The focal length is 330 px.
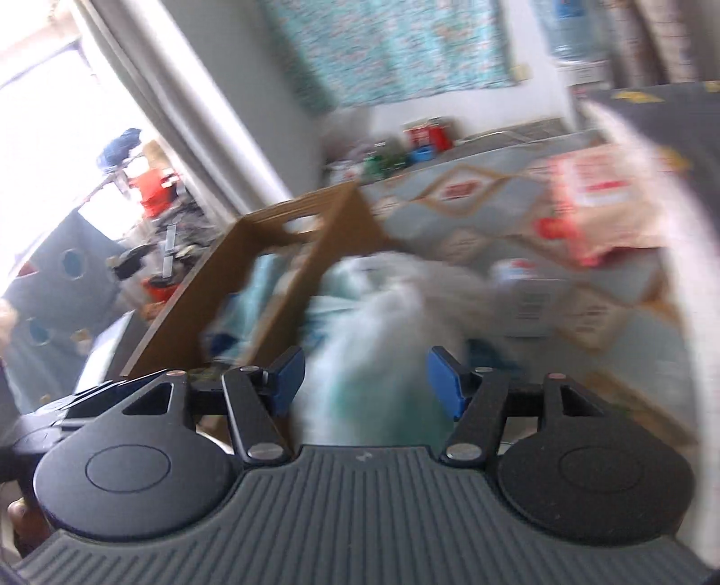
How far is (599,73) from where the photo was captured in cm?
105.3

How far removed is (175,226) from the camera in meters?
1.77

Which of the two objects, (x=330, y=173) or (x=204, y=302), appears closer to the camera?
(x=204, y=302)

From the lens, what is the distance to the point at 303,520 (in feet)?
0.14

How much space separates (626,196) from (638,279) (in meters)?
0.10

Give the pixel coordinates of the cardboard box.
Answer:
(324,212)

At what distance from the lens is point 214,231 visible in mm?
1993

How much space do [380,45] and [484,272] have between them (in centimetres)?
167.3

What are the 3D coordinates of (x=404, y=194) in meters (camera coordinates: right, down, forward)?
(0.080, -0.158, 0.650)

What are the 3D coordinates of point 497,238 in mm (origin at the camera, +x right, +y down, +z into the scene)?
(184, -49, 438)

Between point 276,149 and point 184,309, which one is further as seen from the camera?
point 276,149

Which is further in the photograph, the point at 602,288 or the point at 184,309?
the point at 184,309

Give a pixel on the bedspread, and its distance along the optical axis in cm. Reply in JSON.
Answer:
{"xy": [473, 189], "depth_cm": 54.7}

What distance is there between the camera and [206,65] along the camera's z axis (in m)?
1.30

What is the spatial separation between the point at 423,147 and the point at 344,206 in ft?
5.23

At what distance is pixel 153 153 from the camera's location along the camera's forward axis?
2.27m

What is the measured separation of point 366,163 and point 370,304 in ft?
5.54

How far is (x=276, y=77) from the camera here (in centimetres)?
173.3

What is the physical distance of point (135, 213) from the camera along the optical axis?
220.8 centimetres
